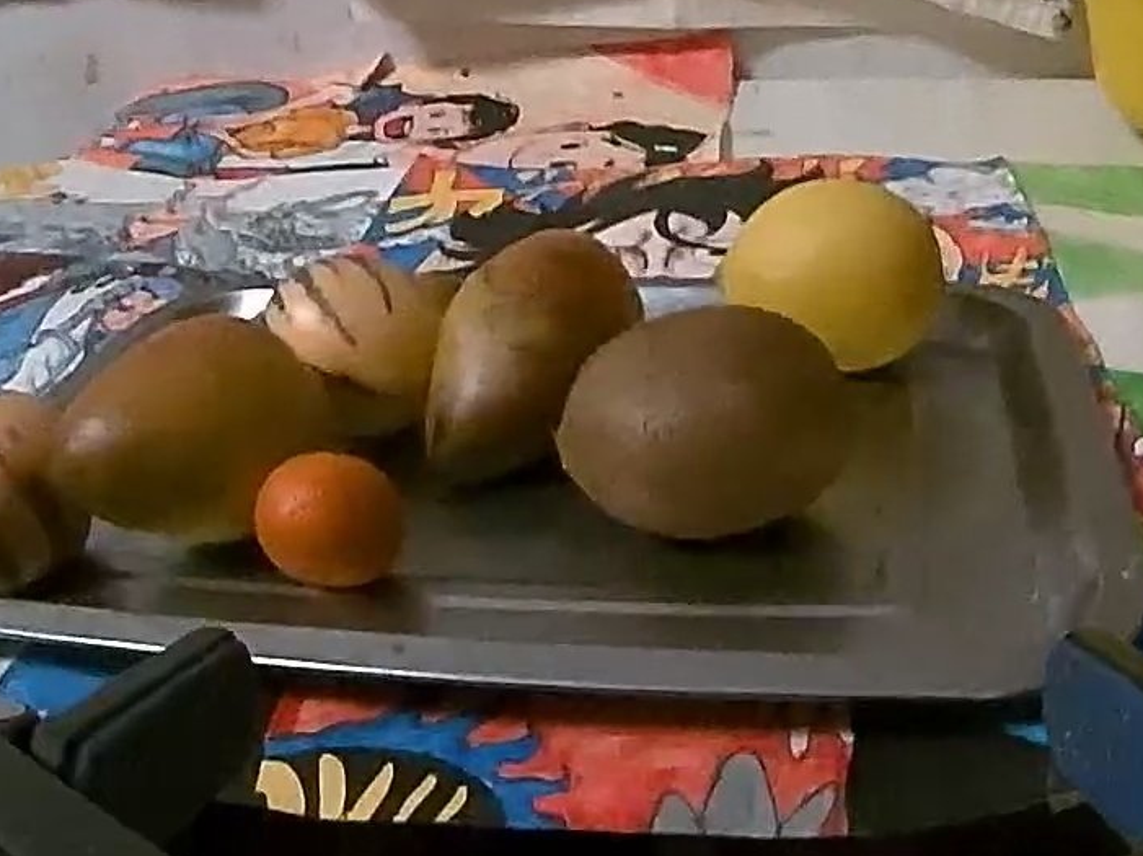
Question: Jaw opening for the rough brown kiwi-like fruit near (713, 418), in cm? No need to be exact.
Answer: 6 cm.

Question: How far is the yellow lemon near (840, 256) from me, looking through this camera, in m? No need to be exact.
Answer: 0.33 m.

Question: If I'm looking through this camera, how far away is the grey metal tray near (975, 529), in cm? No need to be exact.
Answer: 27 cm.

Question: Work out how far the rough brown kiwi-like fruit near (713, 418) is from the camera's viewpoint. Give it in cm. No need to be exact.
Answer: 26 cm.

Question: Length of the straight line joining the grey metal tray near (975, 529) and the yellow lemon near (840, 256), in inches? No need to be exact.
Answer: 4 in.

